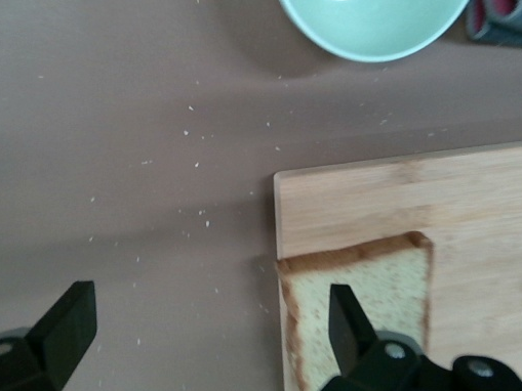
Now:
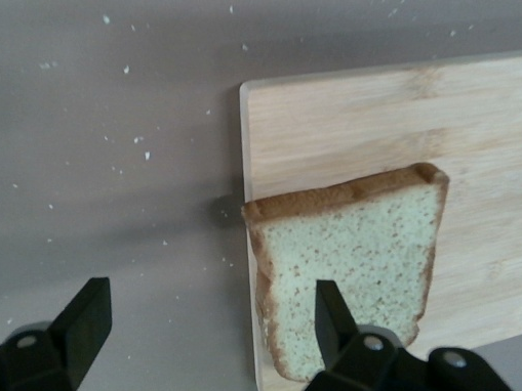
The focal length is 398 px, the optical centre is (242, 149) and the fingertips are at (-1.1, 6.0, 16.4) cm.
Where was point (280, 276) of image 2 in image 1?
[304, 317]
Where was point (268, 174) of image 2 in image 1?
[294, 238]
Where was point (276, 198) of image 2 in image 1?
[300, 256]
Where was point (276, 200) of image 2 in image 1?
[300, 258]
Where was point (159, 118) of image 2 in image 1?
[217, 197]
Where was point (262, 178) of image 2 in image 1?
[290, 241]
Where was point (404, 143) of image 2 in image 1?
[398, 216]
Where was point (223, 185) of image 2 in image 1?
[261, 247]
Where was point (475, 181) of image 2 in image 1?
[461, 247]
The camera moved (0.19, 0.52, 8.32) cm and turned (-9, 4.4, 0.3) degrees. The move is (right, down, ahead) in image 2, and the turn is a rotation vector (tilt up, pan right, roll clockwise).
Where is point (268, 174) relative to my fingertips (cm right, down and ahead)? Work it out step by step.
Match in image 1: (294, 238)
Lens distortion: small
Without the rotation = (294, 238) rotated by (9, -4.4, -0.3) degrees = (263, 173)
Disparity in x = 263 − 268 = -5 px, too small to triangulate
Depth by eye ≈ 20.8 cm
Right of the camera = (x − centre x) × depth / focal length = (268 − 242) × 20.8 / 398 = 1.4 cm
Down from the camera = (y − centre y) × depth / focal length = (174 − 149) × 20.8 / 398 = 1.3 cm
From the fingertips = (right, down, depth) − fingertips = (1.4, 1.3, 20.8) − (-1.1, 6.0, 16.4) = (2.5, -4.7, 4.4) cm
Would the fingertips close on that exact spot? no
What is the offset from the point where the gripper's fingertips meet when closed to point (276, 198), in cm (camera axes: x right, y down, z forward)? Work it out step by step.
Match in image 1: (300, 256)
Lens distortion: small
Without the rotation = (300, 256) rotated by (9, -4.4, -0.3) degrees = (268, 190)
Disparity in x = 268 − 276 = -8 px, too small to triangulate
Depth by eye ≈ 21.2 cm
Right of the camera = (x − centre x) × depth / focal length = (276 − 242) × 21.2 / 398 = 1.8 cm
Down from the camera = (y − centre y) × depth / focal length = (198 − 149) × 21.2 / 398 = 2.6 cm
From the fingertips = (right, down, depth) − fingertips = (1.8, 2.6, 21.2) − (-1.1, 6.0, 16.4) = (2.9, -3.4, 4.8) cm
Would the fingertips close on that exact spot? no
